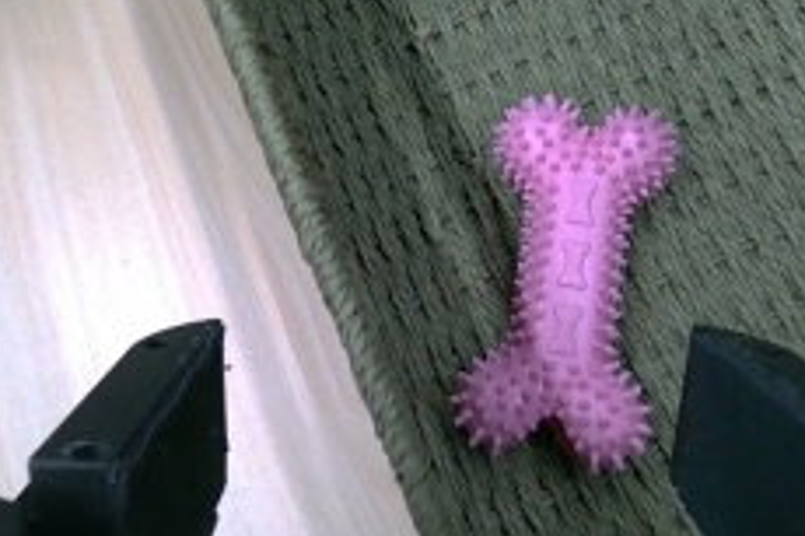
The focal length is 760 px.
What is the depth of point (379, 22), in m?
0.297
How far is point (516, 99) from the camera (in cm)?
28.1
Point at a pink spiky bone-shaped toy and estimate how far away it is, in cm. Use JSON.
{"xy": [586, 169], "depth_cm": 24.0}
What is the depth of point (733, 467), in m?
0.088
